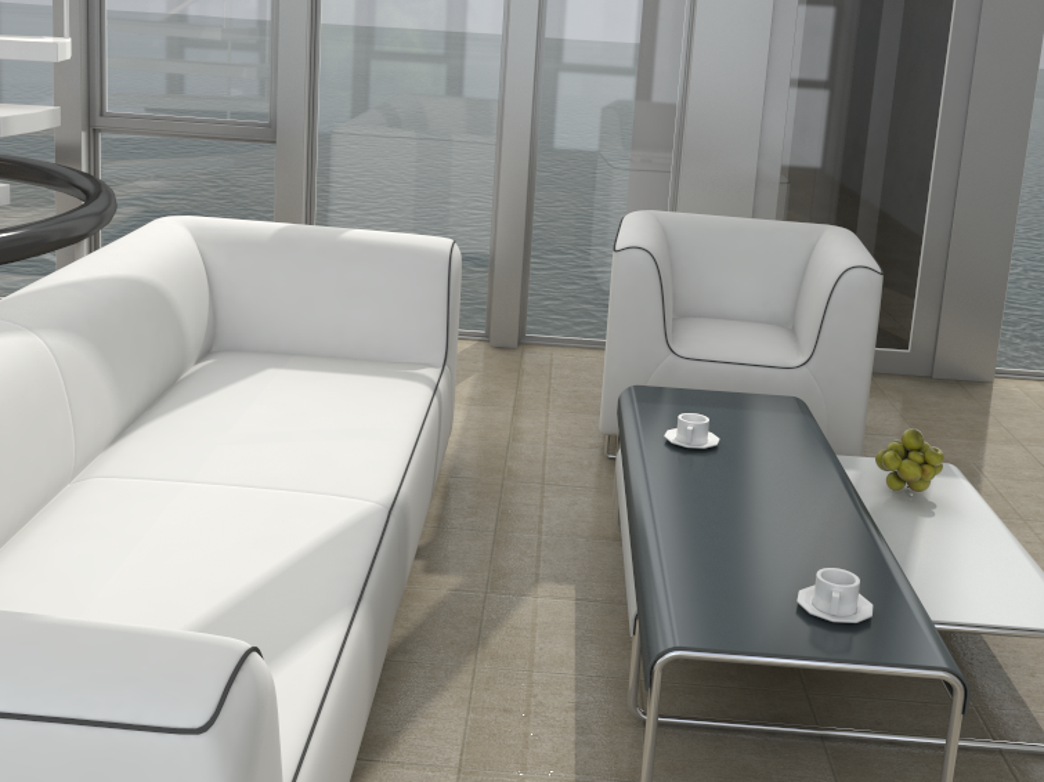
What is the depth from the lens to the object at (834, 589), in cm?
217.2
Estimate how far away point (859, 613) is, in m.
2.17
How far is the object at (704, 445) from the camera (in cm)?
298.3
